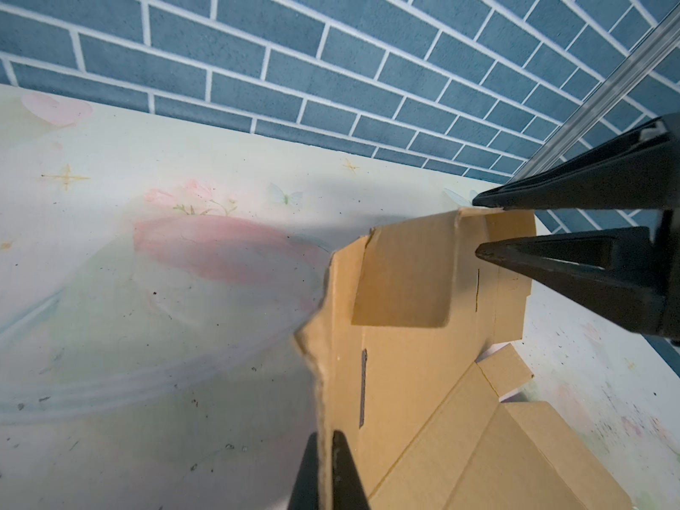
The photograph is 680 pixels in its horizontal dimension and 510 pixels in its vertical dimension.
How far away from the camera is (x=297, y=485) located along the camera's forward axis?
2.73 inches

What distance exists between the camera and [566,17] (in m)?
0.48

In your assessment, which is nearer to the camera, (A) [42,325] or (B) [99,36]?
(A) [42,325]

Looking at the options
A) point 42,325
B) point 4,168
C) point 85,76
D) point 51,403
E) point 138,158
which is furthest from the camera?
point 85,76

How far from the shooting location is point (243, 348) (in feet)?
0.69

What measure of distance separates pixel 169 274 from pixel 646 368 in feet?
2.19

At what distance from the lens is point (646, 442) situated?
345 mm

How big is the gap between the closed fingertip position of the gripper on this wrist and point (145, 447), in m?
0.13

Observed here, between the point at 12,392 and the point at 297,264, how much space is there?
0.21m

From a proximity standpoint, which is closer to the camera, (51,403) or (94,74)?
(51,403)

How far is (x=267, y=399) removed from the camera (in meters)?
0.20

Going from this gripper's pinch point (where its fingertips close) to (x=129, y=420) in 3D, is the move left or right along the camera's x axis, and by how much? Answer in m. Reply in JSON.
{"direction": "left", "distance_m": 0.119}

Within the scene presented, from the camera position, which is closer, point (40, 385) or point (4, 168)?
point (40, 385)

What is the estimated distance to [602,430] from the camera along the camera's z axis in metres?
0.33

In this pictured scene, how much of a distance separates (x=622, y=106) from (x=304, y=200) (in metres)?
0.68

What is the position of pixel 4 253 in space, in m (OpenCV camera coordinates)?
(-0.229, -0.002, 0.183)

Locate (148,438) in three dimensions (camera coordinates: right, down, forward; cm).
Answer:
(-11.2, 10.0, 15.5)

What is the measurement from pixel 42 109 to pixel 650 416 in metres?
0.77

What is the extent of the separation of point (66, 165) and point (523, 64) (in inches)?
25.25

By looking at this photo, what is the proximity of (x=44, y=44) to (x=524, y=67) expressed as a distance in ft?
2.13

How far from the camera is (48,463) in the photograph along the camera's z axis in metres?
0.13

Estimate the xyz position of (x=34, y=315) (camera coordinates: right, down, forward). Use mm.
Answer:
(-194, 35, 169)

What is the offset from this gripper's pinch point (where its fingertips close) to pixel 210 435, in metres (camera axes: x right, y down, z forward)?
(-0.076, 0.047, 0.078)

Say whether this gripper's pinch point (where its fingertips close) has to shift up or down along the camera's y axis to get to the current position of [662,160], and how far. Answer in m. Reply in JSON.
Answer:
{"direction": "up", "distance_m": 0.088}

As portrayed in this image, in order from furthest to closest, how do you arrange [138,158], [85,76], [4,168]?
[85,76] → [138,158] → [4,168]

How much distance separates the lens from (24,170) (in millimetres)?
227

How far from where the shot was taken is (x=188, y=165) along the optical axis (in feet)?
1.01
